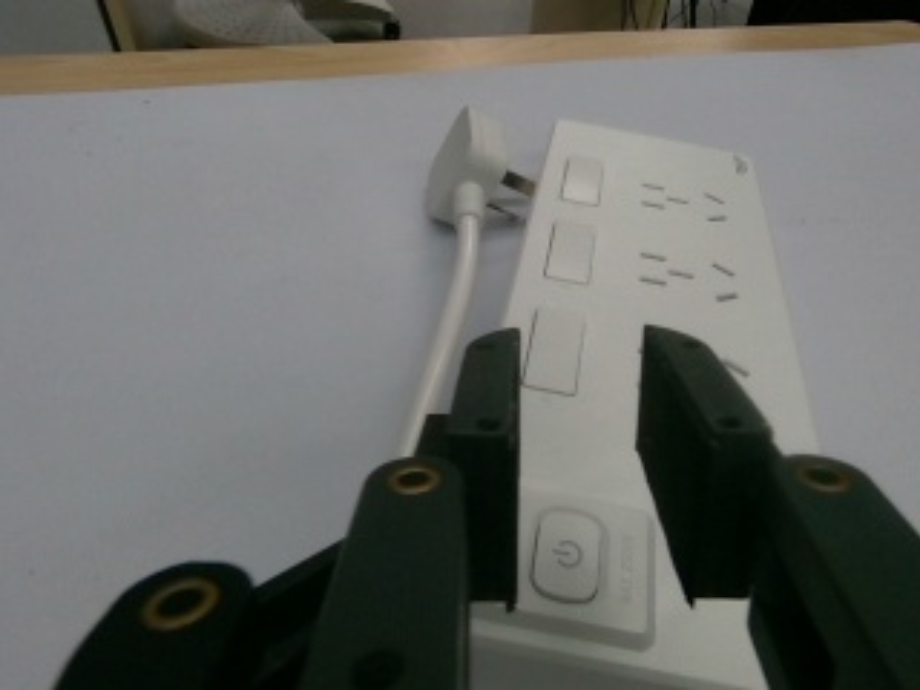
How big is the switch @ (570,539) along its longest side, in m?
0.019
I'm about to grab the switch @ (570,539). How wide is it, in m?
0.013
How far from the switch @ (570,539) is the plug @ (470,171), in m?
0.140
